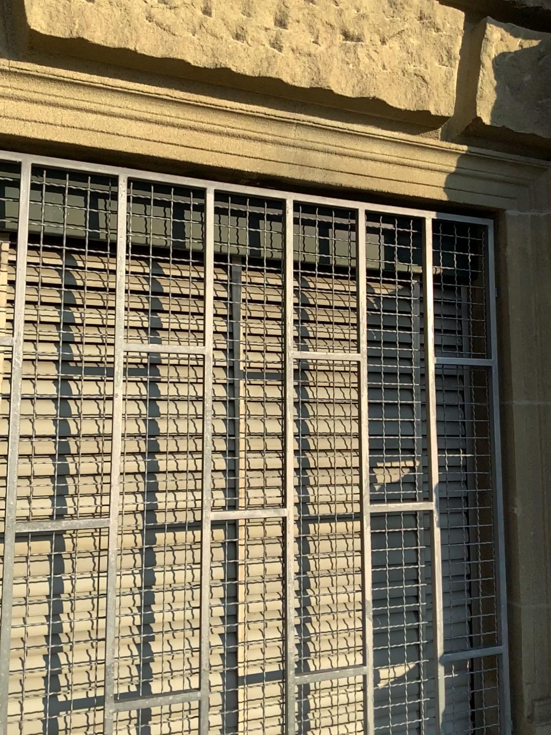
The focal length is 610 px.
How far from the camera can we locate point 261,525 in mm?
1473

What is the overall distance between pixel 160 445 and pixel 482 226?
1.02 m

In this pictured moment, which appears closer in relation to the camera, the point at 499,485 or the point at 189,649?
the point at 189,649

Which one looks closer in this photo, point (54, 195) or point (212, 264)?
point (54, 195)

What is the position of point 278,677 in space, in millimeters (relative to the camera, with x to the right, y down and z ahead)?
(10, 757, 1450)

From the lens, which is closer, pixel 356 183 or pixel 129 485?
pixel 129 485

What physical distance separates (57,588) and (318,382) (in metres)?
0.76

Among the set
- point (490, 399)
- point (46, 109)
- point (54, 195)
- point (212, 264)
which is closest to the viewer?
point (46, 109)

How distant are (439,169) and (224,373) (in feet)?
2.49

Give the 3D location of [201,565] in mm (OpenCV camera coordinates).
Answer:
(-170, 476, 1406)

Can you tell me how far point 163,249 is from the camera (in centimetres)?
141

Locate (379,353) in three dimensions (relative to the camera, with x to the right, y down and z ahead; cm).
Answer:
(28, -2, 163)

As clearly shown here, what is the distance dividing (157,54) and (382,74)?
1.74ft

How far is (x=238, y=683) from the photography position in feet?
4.65

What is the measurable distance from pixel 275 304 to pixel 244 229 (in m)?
0.20

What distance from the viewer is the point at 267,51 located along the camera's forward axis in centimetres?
133

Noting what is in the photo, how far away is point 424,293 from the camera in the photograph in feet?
5.30

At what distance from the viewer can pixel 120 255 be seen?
4.50ft

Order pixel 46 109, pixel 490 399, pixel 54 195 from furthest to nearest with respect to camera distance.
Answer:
pixel 490 399 → pixel 54 195 → pixel 46 109

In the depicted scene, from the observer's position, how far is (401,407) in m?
1.65

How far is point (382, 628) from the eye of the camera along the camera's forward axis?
1.55 m

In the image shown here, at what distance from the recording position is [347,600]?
4.78ft

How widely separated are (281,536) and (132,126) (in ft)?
3.29
